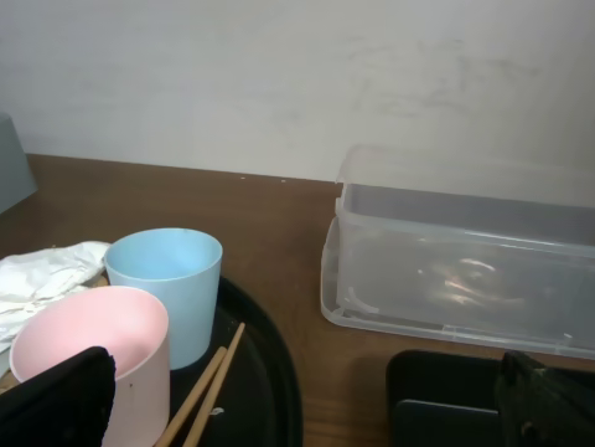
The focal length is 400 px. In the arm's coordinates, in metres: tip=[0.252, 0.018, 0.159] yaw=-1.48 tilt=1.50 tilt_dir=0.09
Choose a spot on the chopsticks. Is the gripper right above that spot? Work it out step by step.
Chopsticks: pixel (216, 386)
Spot straight below the gripper: below the picture
Error right in the picture ≈ -0.054 m
Error up in the picture ≈ 0.127 m
Picture right, in the arm's axes = (cos(yaw), sin(yaw)) = (cos(-1.48), sin(-1.48)) = (0.091, -0.996)
Picture up, in the arm's axes = (-sin(yaw), cos(yaw)) = (0.996, 0.091)
Move = error right * picture right + error up * picture up = -0.054 * (0.091, -0.996) + 0.127 * (0.996, 0.091) = (0.122, 0.065) m
Goal = tip + move = (0.252, 0.018) + (0.122, 0.065) = (0.374, 0.083) m
Length of the move = sqrt(0.122^2 + 0.065^2) = 0.138 m
Lined up (within 0.02 m)? 0.138 >= 0.02, so no
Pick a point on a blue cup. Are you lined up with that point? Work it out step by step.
Blue cup: pixel (164, 292)
Spot straight below the gripper: below the picture
Error right in the picture ≈ -0.083 m
Error up in the picture ≈ 0.134 m
Picture right, in the arm's axes = (cos(yaw), sin(yaw)) = (cos(-1.48), sin(-1.48)) = (0.091, -0.996)
Picture up, in the arm's axes = (-sin(yaw), cos(yaw)) = (0.996, 0.091)
Move = error right * picture right + error up * picture up = -0.083 * (0.091, -0.996) + 0.134 * (0.996, 0.091) = (0.126, 0.095) m
Goal = tip + move = (0.252, 0.018) + (0.126, 0.095) = (0.378, 0.113) m
Length of the move = sqrt(0.126^2 + 0.095^2) = 0.158 m
Lined up (within 0.02 m)? 0.158 >= 0.02, so no
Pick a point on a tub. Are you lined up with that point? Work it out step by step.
Tub: pixel (505, 260)
Spot straight below the gripper: below the picture
Error right in the picture ≈ 0.154 m
Error up in the picture ≈ 0.184 m
Picture right, in the arm's axes = (cos(yaw), sin(yaw)) = (cos(-1.48), sin(-1.48)) = (0.091, -0.996)
Picture up, in the arm's axes = (-sin(yaw), cos(yaw)) = (0.996, 0.091)
Move = error right * picture right + error up * picture up = 0.154 * (0.091, -0.996) + 0.184 * (0.996, 0.091) = (0.197, -0.137) m
Goal = tip + move = (0.252, 0.018) + (0.197, -0.137) = (0.449, -0.119) m
Length of the move = sqrt(0.197^2 + (-0.137)^2) = 0.240 m
Lined up (within 0.02 m)? 0.240 >= 0.02, so no
